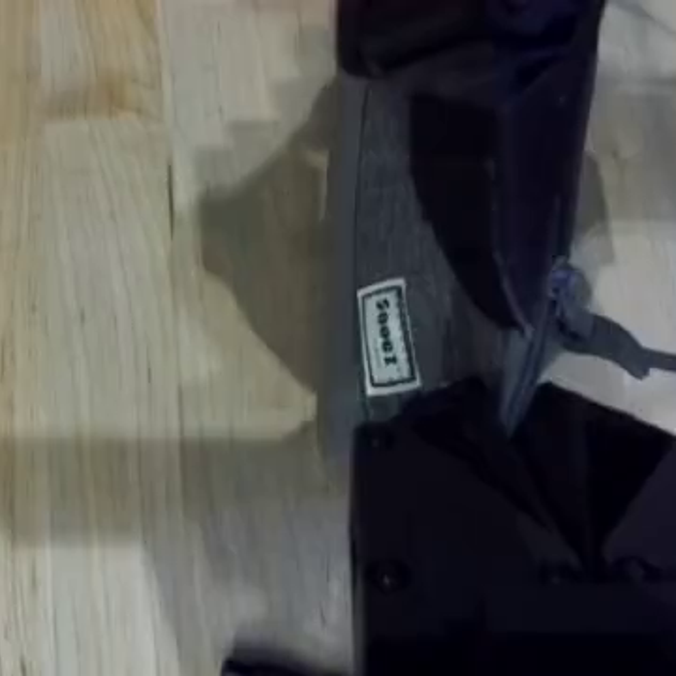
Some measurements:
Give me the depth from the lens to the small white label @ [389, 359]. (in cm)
20.7 cm
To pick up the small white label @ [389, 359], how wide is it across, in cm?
1.5 cm
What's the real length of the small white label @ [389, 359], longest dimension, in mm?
34 mm
